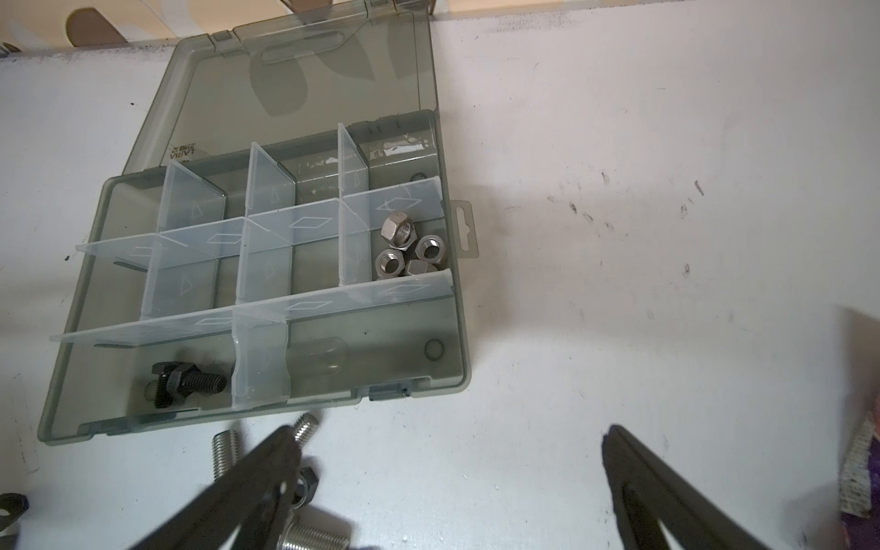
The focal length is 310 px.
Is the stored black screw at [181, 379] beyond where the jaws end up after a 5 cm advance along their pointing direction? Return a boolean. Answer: true
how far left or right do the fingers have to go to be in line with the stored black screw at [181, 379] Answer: 20.8 cm left
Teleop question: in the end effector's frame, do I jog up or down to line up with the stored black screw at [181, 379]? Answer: down
